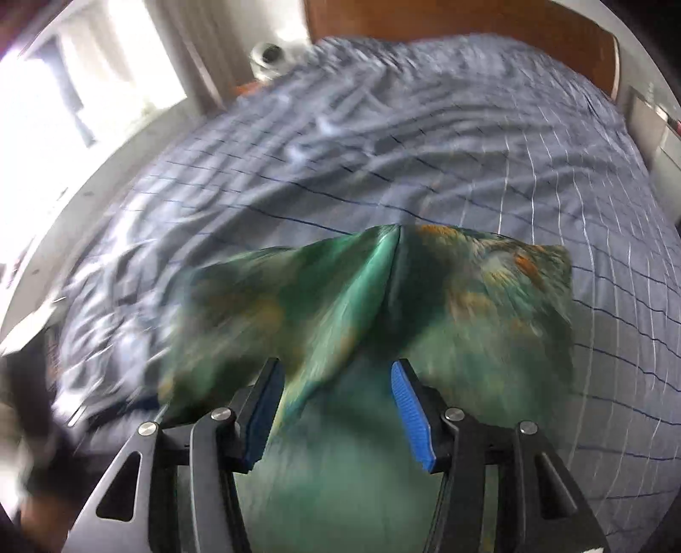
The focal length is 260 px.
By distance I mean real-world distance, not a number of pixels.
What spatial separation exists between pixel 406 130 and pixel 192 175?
41.6cm

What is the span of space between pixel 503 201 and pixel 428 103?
0.397 metres

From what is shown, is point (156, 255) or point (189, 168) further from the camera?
point (189, 168)

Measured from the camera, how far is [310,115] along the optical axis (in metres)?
0.485

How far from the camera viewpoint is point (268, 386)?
0.299 ft

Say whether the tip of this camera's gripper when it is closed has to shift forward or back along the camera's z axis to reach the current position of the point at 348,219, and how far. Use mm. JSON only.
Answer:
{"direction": "forward", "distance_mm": 139}

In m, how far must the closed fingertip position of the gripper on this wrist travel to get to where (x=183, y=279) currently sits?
0.226

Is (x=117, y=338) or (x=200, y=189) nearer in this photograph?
(x=117, y=338)

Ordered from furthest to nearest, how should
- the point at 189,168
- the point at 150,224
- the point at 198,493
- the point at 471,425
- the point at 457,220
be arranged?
1. the point at 189,168
2. the point at 150,224
3. the point at 457,220
4. the point at 471,425
5. the point at 198,493

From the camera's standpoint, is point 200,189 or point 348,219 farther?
point 200,189

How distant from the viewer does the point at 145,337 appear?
0.245m

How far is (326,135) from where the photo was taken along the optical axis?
1.339ft

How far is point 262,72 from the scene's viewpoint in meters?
1.250

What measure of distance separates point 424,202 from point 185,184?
42.8cm

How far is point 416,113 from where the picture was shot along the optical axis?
0.434m

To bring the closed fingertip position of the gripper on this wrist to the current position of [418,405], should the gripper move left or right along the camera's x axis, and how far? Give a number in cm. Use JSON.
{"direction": "right", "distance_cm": 2.7}

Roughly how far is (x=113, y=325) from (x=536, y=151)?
2.476 feet

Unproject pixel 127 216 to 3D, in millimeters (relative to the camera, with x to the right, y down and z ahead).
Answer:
(-436, -156, 402)

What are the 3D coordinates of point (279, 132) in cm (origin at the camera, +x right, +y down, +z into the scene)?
(-11.5, -32.8, 46.0)

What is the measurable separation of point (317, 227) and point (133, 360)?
0.269 metres

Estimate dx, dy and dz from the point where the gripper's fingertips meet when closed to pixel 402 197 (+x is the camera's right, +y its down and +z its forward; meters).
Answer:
(0.075, -0.143, 0.148)

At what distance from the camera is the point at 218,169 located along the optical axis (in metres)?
0.418

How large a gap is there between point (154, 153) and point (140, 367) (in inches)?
80.30

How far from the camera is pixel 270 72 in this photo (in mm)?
1271

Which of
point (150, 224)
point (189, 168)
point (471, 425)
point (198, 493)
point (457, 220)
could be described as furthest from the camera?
point (189, 168)

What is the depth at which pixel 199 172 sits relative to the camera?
0.431 m

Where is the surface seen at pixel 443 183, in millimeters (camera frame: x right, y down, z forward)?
(133, -133, 284)
